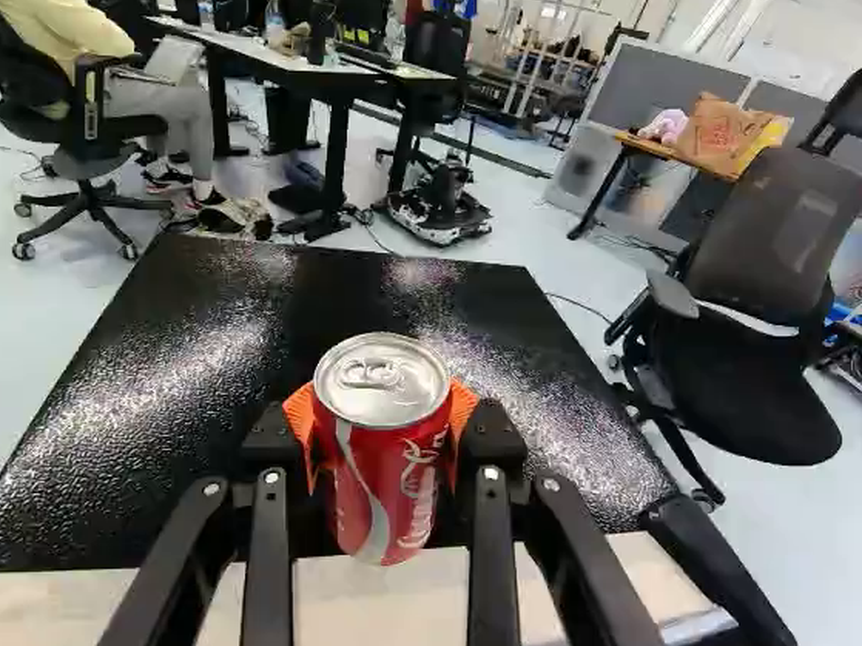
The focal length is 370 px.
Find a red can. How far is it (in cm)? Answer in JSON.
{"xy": [384, 486], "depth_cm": 14.2}
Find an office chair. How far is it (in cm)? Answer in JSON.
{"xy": [785, 261], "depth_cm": 101.7}
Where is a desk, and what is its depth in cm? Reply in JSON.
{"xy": [269, 63], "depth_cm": 141.5}
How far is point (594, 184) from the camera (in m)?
2.989
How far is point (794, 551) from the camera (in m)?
1.129
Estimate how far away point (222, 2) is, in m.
1.690
